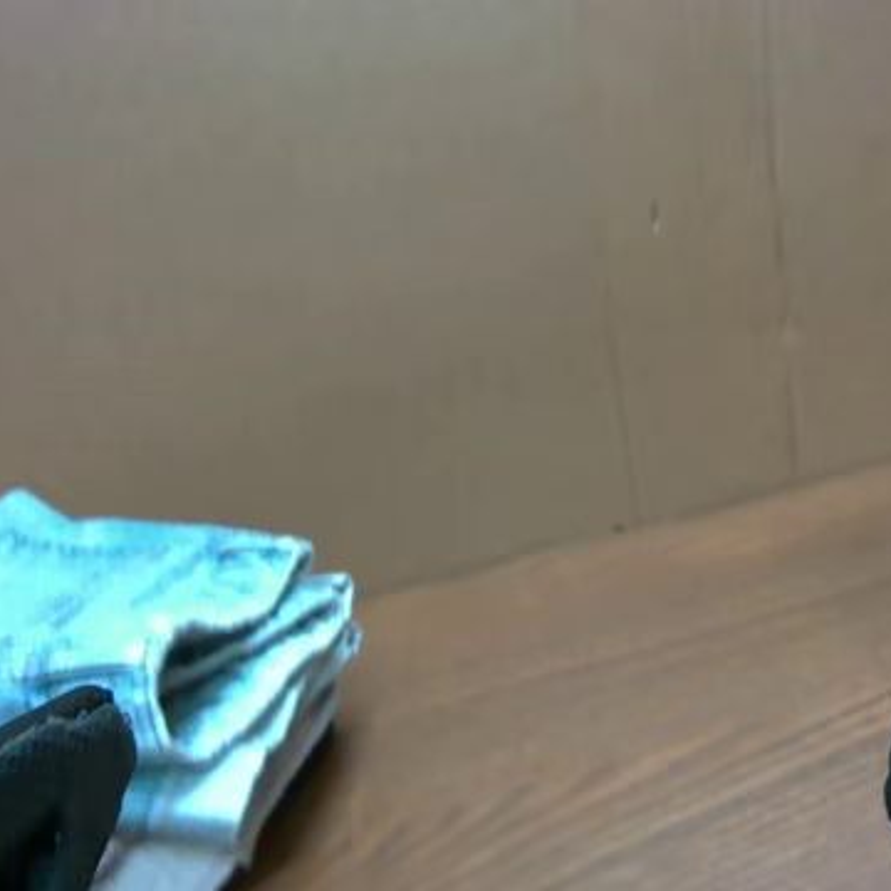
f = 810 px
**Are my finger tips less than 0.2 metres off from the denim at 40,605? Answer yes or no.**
No.

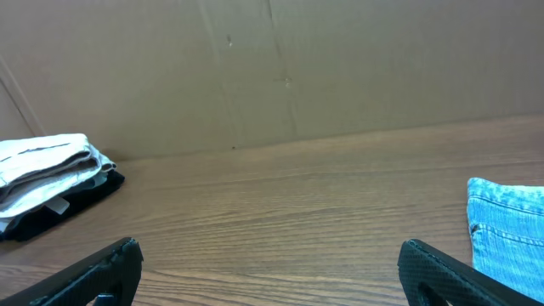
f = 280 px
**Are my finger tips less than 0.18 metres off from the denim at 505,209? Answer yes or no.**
No.

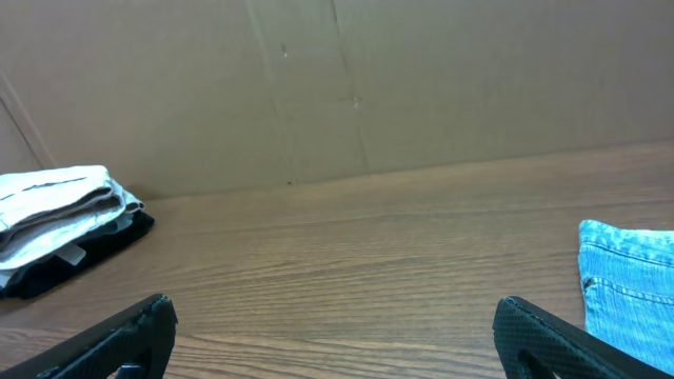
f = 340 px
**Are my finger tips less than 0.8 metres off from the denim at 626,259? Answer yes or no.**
Yes.

